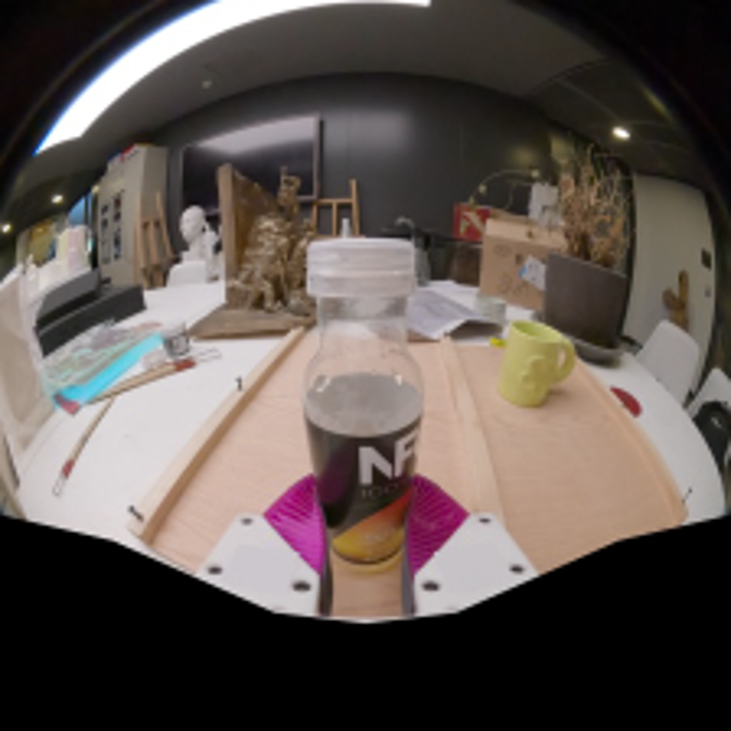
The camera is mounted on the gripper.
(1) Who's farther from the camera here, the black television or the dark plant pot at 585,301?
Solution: The black television.
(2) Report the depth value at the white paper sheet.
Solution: Around 64.5 cm.
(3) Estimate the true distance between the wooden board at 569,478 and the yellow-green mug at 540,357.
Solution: Around 15.0 cm.
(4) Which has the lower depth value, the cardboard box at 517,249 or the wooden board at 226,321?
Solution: The wooden board.
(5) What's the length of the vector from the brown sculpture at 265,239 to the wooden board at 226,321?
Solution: Around 23.9 cm.
